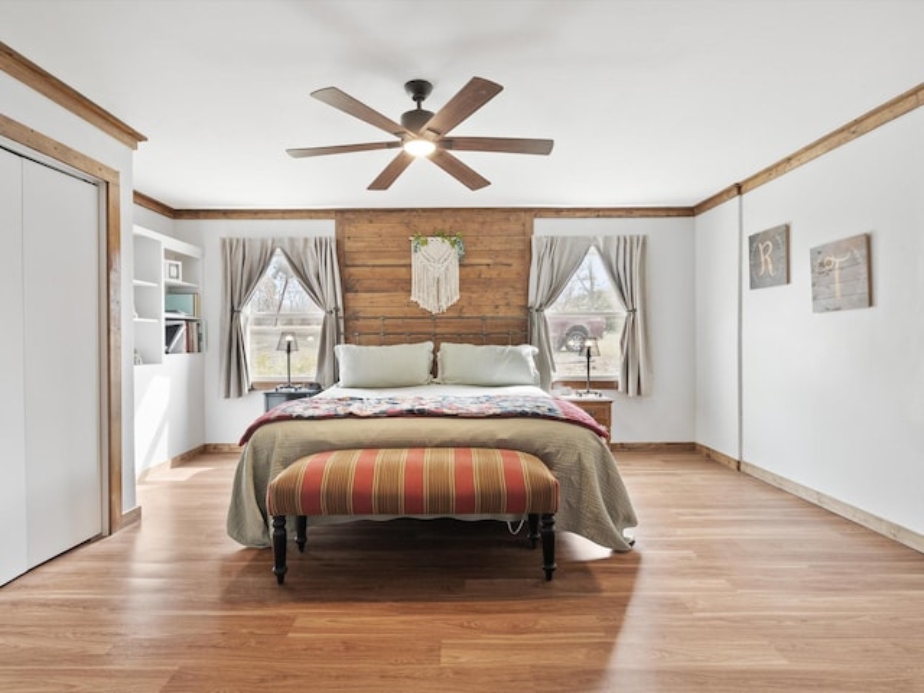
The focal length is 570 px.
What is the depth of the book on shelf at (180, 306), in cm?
537.1
